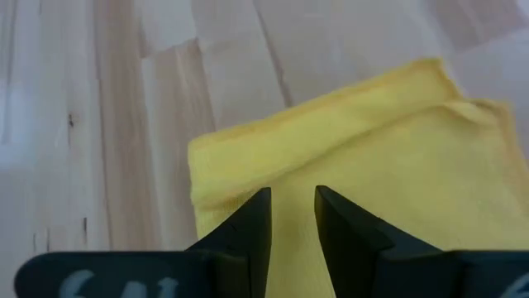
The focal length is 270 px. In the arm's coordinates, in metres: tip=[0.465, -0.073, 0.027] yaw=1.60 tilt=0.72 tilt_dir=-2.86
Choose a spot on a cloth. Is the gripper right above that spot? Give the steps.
Cloth: at (372, 141)
Where the gripper would land: (295, 203)
Error right in the image: about 0.037 m
Error up in the image: about 0.028 m
Image right, in the arm's axes = (cos(yaw), sin(yaw)) = (cos(1.60), sin(1.60)) = (-0.029, 1.000)
Image up, in the arm's axes = (-sin(yaw), cos(yaw)) = (-1.000, -0.029)
Move = error right * image right + error up * image up = 0.037 * (-0.029, 1.000) + 0.028 * (-1.000, -0.029) = (-0.029, 0.036) m
Target = tip + move = (0.465, -0.073) + (-0.029, 0.036) = (0.436, -0.037) m
Length of the move = sqrt((-0.029)^2 + 0.036^2) = 0.046 m
Lined up (within 0.02 m)? 0.046 >= 0.02, so no
